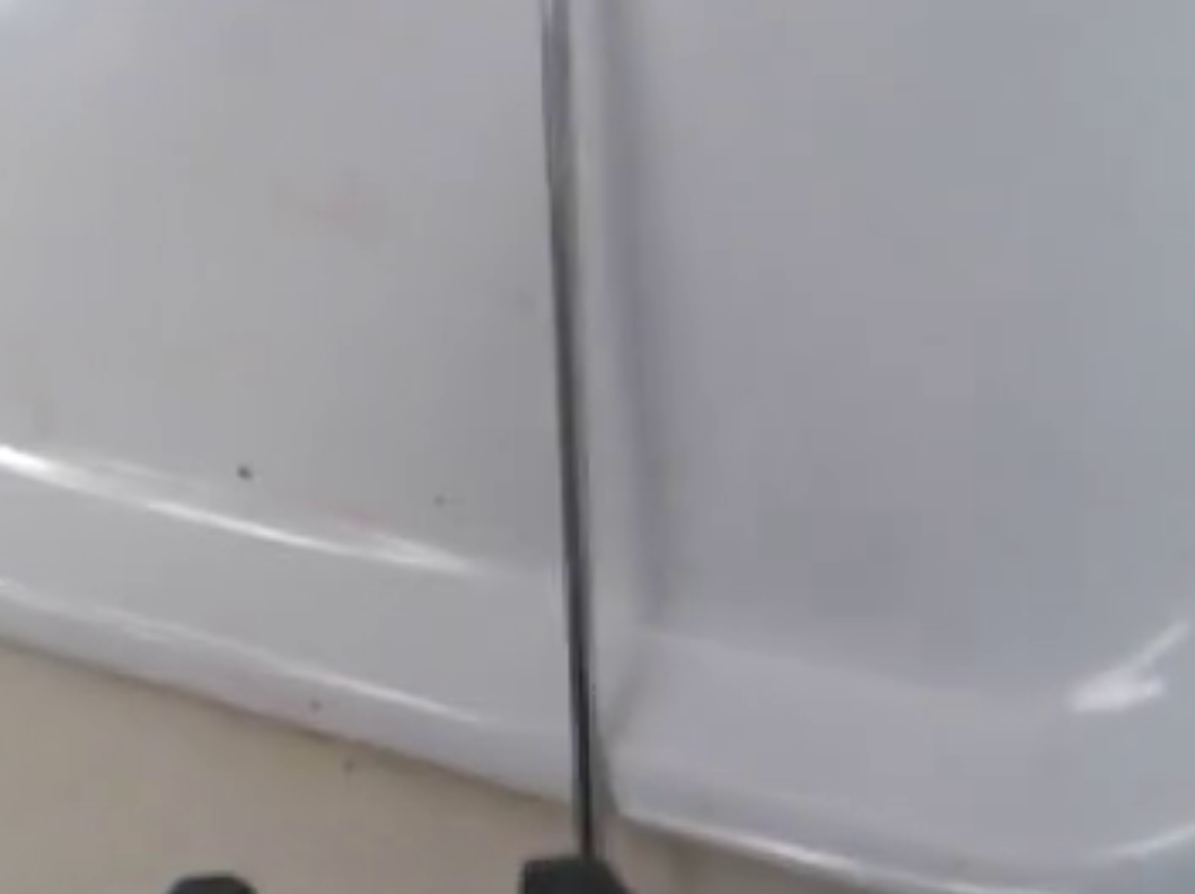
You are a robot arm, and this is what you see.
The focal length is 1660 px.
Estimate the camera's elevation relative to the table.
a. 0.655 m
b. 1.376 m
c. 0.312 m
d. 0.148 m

d

